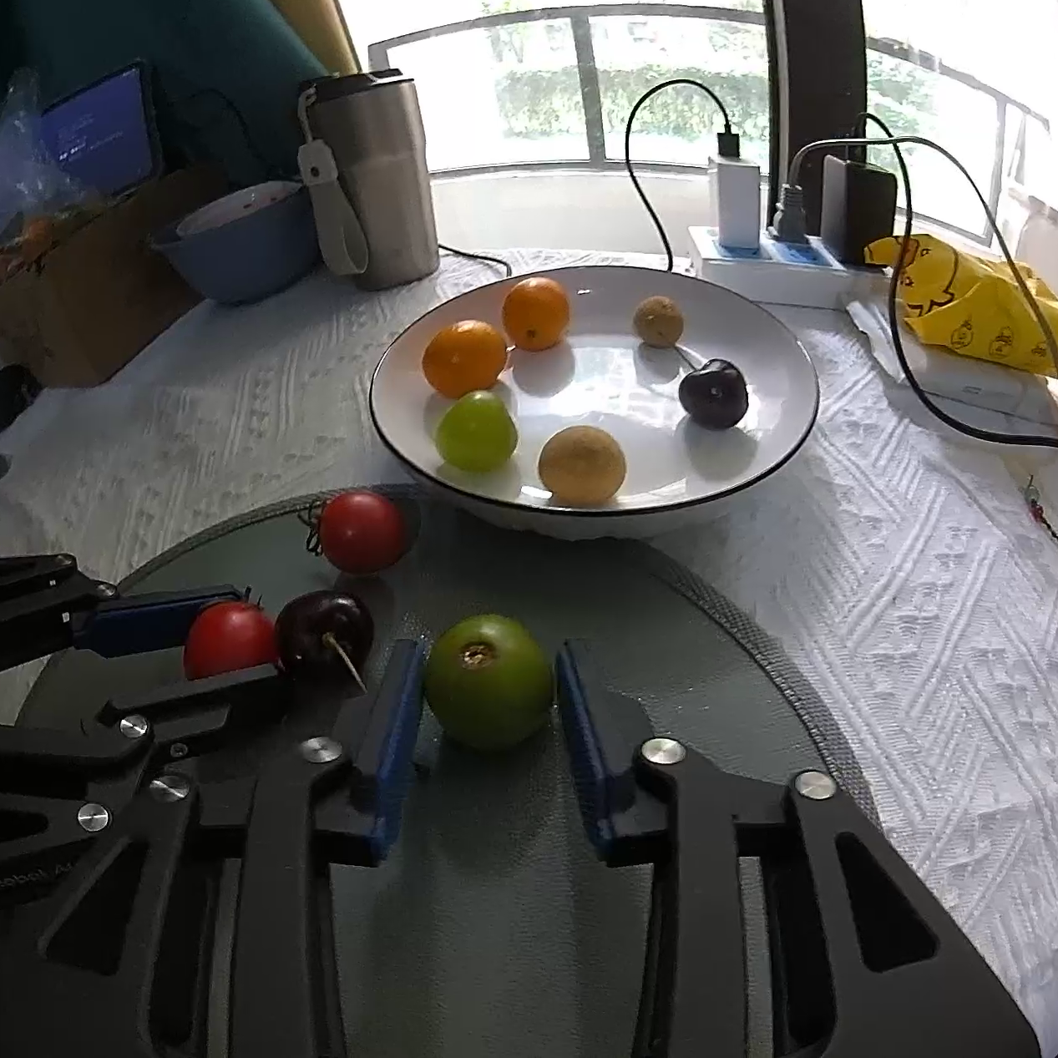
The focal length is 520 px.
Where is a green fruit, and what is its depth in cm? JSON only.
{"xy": [489, 680], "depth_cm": 10.8}
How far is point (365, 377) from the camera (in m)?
0.26
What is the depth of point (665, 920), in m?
0.04
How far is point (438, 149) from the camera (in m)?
1.60
